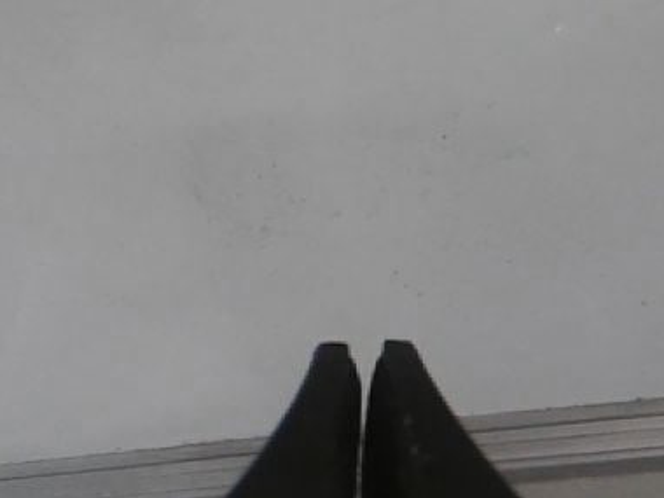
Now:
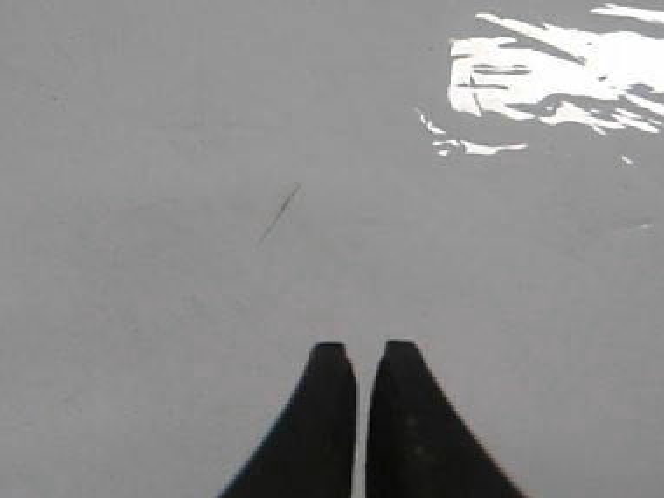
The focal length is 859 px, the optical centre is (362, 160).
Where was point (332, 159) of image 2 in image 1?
out of view
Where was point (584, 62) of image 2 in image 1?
out of view
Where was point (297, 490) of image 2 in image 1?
on the gripper
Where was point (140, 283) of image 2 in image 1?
out of view
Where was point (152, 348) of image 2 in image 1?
out of view
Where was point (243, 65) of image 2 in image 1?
out of view
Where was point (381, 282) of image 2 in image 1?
out of view
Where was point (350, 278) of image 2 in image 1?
out of view
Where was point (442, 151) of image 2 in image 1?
out of view
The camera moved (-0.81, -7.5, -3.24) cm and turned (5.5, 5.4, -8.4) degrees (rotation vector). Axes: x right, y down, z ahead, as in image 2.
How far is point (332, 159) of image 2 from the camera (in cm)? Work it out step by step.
In image 1: out of view, so can't triangulate
Depth ≈ 22.4 cm
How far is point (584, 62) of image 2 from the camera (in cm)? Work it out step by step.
In image 1: out of view, so can't triangulate
Depth ≈ 22.8 cm
